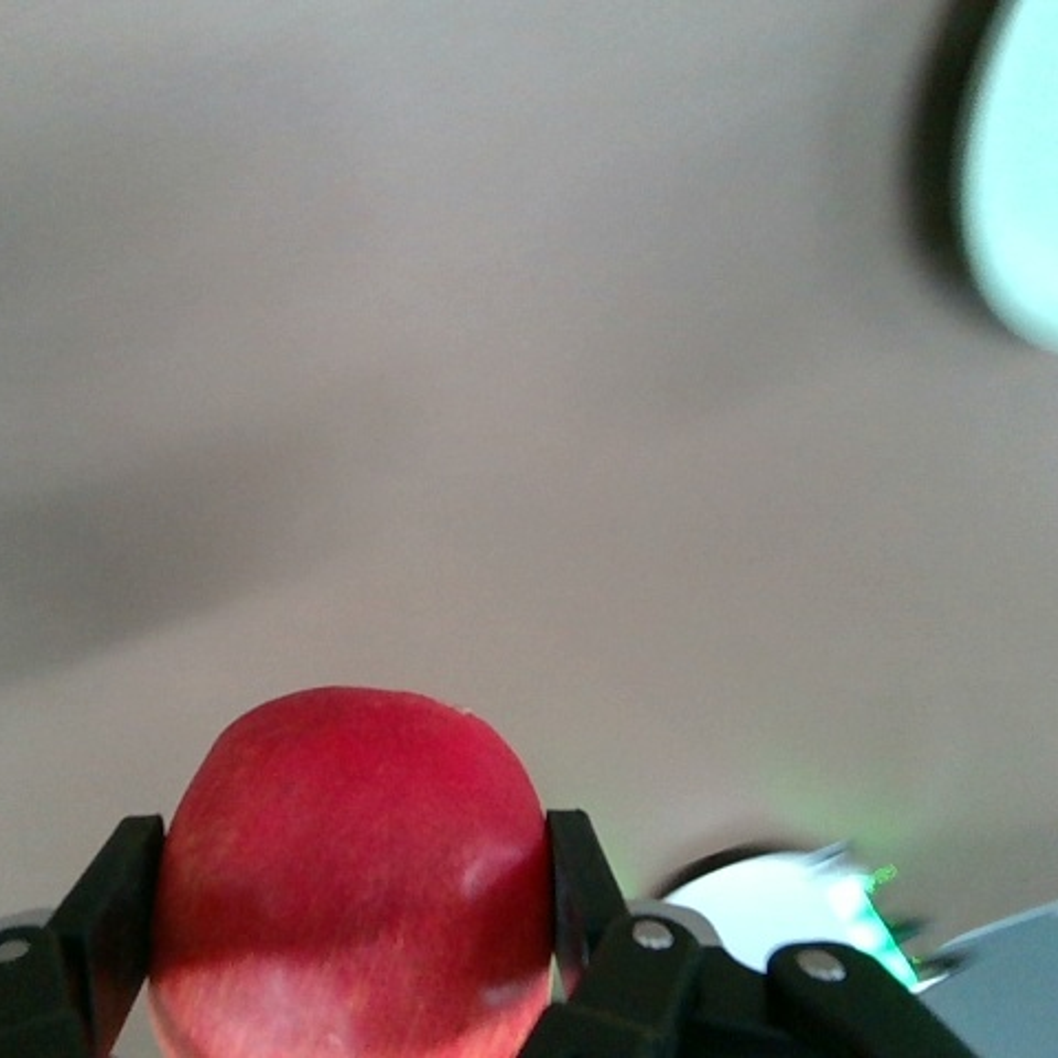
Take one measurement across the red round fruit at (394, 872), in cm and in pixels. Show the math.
Real span ≈ 6.4 cm
Endpoints: (162, 872), (549, 872)
Apparent span = 549 − 162 = 387 px
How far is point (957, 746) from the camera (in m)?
0.561
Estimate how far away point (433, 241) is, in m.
0.320
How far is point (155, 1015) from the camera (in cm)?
13.8
